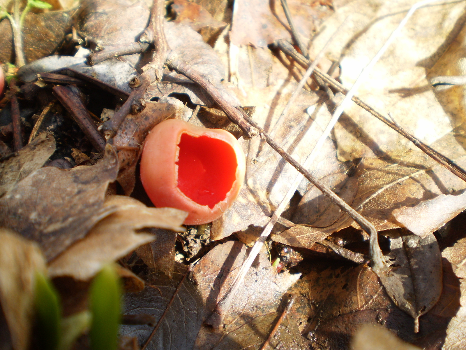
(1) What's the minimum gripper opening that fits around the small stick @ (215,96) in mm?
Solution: 3
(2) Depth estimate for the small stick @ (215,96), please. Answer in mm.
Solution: 97
